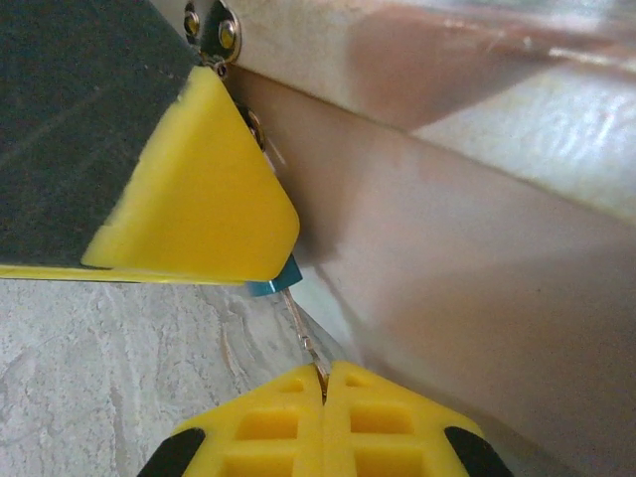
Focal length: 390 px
lens-to-surface at (359,424) distance = 0.073 m.
which nearer the surface at (80,25) or the surface at (99,382) = The surface at (80,25).
measured depth of the surface at (141,80) = 0.057 m.
the surface at (141,80) distance from the surface at (359,424) = 0.069 m.
